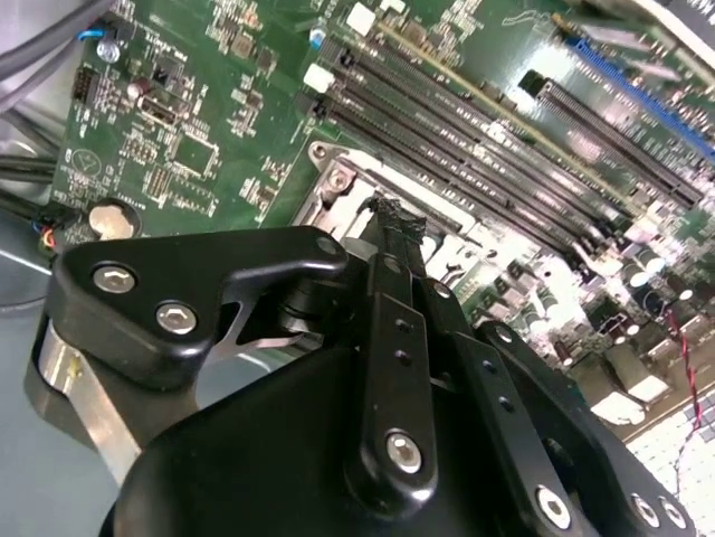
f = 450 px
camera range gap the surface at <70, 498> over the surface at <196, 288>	5 inches
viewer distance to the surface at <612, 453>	3 inches
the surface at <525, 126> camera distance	7 inches
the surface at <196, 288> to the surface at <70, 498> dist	8 inches
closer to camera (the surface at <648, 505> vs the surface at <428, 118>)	The surface at <648, 505>
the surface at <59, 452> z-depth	8 inches
